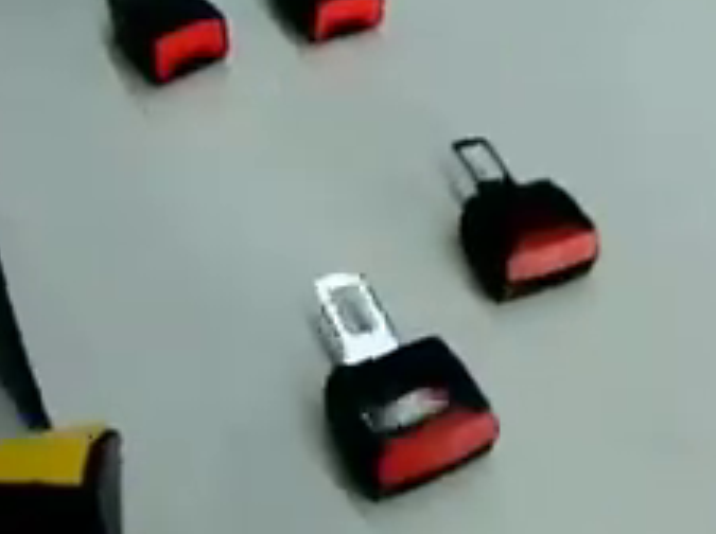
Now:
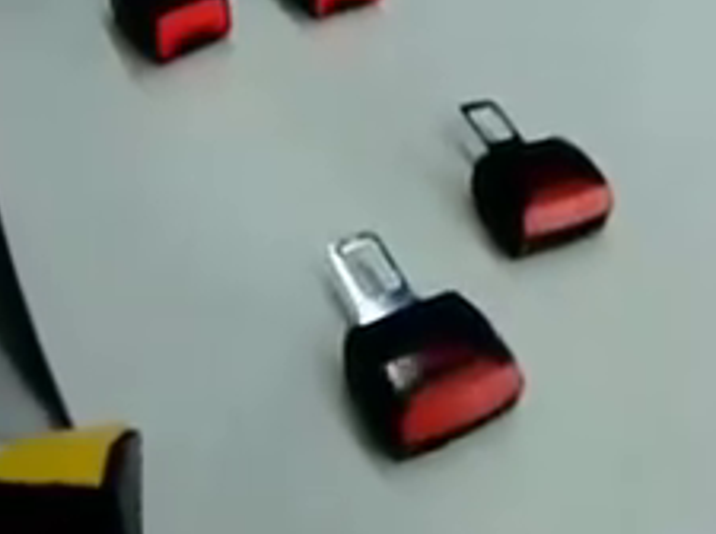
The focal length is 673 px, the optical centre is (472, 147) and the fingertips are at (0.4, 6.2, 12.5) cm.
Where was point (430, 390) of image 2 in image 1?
[407, 434]
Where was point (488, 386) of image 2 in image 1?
[463, 432]
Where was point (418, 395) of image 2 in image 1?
[395, 439]
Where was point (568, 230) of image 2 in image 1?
[552, 276]
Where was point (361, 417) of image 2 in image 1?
[340, 458]
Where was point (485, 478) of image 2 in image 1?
[463, 518]
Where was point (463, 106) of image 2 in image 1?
[455, 143]
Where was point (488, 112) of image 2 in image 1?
[480, 150]
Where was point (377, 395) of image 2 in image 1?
[355, 437]
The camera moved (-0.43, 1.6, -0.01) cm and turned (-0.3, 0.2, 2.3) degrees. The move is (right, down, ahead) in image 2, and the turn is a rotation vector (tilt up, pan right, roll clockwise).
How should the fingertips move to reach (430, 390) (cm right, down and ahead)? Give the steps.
Same point in image 1: (407, 434)
Lens distortion: too large to triangulate
Depth by eye ≈ 20.1 cm
Right of the camera ≈ -1.3 cm
Down from the camera ≈ 7.6 cm
Offset = (right, down, depth) − fingertips = (-1.3, 7.6, 20.1) − (0.4, 6.2, 12.5) = (-1.7, 1.4, 7.6) cm
Between the fingers? no
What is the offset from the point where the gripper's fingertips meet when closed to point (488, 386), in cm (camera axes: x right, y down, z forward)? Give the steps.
Same point in image 1: (463, 432)
Lens distortion: too large to triangulate
Depth by eye ≈ 20.9 cm
Right of the camera ≈ 0.5 cm
Down from the camera ≈ 7.8 cm
Offset = (right, down, depth) − fingertips = (0.5, 7.8, 20.9) − (0.4, 6.2, 12.5) = (0.1, 1.6, 8.4) cm
Between the fingers? no
